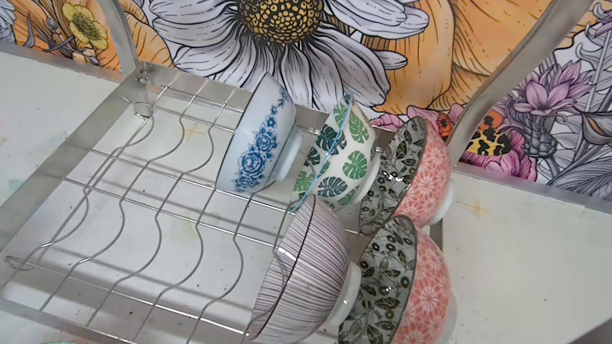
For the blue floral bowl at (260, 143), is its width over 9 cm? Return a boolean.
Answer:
false
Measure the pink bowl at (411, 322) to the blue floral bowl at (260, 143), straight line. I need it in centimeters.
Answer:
Straight line: 18.2 cm.
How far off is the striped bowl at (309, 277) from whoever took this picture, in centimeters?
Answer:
Estimated at 23.4 cm.
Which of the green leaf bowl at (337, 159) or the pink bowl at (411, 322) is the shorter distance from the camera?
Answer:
The pink bowl is closer.
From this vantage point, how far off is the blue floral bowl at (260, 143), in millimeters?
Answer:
Maybe 315 mm.
